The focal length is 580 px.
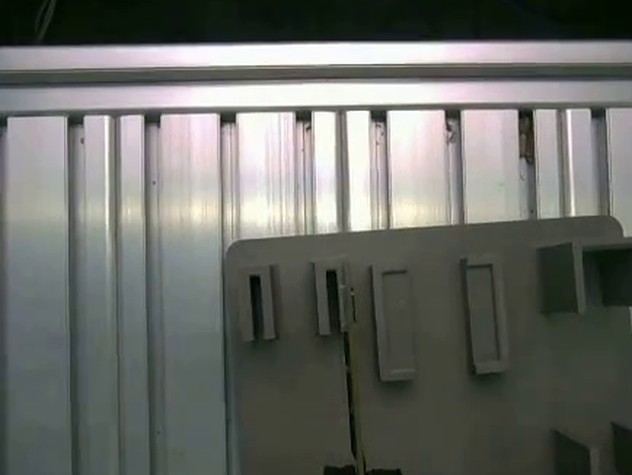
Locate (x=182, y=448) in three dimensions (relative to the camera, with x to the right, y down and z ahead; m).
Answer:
(-0.069, 0.108, 0.292)

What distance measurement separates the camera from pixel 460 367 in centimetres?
28.9

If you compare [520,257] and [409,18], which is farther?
[409,18]

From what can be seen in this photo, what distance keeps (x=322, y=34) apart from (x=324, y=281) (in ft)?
3.148

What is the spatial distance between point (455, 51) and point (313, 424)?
209mm

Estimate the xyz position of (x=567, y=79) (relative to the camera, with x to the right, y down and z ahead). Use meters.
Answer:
(0.136, -0.085, 0.314)

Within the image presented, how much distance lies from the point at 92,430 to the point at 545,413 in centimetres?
23.3

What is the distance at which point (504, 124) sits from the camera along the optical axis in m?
0.310

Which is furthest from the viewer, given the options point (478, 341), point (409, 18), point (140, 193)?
point (409, 18)

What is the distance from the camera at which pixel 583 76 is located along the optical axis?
1.044 ft

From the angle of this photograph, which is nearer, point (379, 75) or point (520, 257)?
point (520, 257)

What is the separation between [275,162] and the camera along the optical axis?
0.308m

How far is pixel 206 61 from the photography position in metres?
0.309

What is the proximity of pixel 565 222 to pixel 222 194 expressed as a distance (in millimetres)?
180

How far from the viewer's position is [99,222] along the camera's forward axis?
30.3 cm

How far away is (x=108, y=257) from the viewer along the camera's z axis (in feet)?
0.989

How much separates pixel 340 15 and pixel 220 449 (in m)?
1.014

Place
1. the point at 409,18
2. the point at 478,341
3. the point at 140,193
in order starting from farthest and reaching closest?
the point at 409,18
the point at 140,193
the point at 478,341

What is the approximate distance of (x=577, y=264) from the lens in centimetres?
25.8

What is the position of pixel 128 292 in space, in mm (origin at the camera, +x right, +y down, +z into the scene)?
(-97, 29, 300)

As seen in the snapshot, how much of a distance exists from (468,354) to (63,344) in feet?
0.681

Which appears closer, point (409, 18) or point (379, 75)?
point (379, 75)

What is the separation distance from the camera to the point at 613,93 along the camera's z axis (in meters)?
0.312
